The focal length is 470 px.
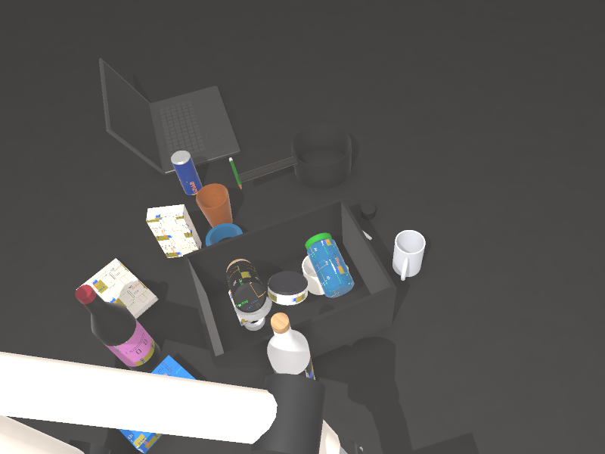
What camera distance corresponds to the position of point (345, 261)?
1.179 meters

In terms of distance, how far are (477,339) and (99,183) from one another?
1136 mm

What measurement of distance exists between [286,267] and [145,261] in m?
0.376

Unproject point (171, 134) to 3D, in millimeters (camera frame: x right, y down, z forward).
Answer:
(-420, -297, 1514)

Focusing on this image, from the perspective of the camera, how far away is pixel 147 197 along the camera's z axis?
1376 mm

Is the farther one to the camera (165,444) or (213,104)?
(213,104)

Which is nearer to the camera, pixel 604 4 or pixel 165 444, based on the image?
pixel 165 444

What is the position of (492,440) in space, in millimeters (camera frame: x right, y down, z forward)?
(366, 409, 909)

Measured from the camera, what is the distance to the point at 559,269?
3.657 feet

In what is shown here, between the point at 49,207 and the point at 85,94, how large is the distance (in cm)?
53.5

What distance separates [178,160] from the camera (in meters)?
1.262

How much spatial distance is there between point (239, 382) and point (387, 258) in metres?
0.463

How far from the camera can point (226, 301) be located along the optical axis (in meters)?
1.141

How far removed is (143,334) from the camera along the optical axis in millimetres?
990

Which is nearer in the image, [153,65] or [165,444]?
[165,444]

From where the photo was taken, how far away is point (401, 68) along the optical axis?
1.633 m

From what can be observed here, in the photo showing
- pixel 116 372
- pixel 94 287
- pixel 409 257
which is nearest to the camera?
pixel 116 372

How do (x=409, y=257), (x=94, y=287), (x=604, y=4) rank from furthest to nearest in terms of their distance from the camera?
(x=604, y=4) > (x=94, y=287) > (x=409, y=257)

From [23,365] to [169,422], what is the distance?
0.148m

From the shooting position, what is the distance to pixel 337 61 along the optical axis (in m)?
1.690

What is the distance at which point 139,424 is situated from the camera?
18.43 inches

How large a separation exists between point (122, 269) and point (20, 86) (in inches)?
41.02

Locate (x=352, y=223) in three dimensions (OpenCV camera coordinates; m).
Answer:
(0.111, -0.008, 1.057)
